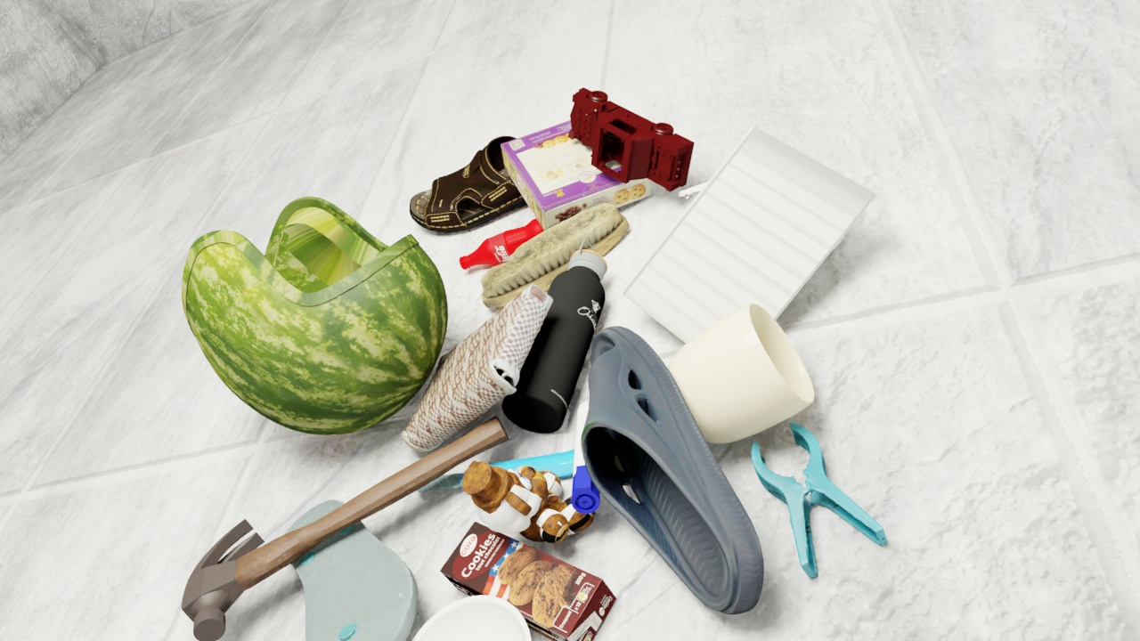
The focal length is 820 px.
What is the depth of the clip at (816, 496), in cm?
62.0
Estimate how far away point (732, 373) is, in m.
0.639
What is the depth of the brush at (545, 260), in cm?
95.5
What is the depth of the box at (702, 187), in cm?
83.3
